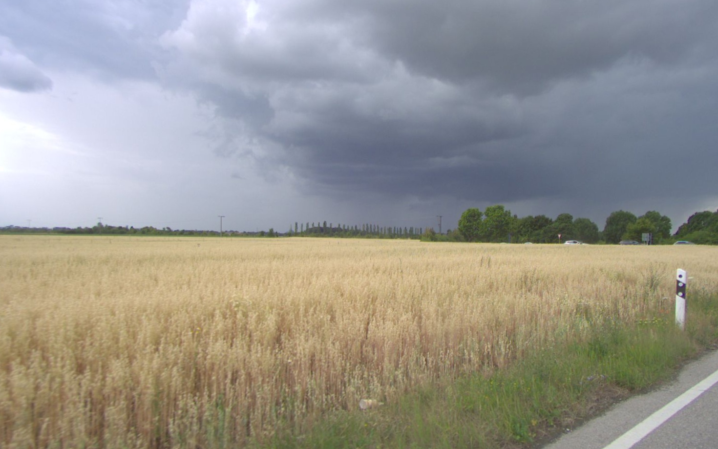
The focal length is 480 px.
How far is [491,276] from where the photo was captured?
8963 millimetres

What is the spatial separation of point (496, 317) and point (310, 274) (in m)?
3.00

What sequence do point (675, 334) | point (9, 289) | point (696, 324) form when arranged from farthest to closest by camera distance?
point (696, 324)
point (675, 334)
point (9, 289)

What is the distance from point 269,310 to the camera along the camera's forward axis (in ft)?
17.7

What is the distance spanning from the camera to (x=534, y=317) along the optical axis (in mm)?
7866

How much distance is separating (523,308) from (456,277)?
1.73 metres

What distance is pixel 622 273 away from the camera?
1197cm

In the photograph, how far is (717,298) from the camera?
11.4m

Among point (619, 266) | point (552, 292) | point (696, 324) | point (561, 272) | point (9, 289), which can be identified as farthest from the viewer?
point (619, 266)

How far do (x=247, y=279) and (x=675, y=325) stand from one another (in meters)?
6.87

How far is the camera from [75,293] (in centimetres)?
524

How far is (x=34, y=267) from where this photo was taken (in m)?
7.75

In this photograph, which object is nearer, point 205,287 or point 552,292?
point 205,287

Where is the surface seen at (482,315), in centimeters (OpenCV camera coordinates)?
(164, 117, 647)

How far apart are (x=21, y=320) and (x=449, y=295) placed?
525 centimetres

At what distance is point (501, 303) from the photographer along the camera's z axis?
7066mm

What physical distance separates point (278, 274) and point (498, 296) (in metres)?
3.33

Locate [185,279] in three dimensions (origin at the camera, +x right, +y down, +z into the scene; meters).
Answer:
(-2.42, 0.73, 6.64)

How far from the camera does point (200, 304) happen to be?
5093mm

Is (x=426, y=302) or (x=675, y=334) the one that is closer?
(x=426, y=302)

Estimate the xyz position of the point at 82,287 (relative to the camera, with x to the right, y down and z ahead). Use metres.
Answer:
(-3.37, 0.74, 5.78)

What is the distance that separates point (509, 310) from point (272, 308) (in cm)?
342

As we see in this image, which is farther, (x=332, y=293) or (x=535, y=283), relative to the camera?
(x=535, y=283)
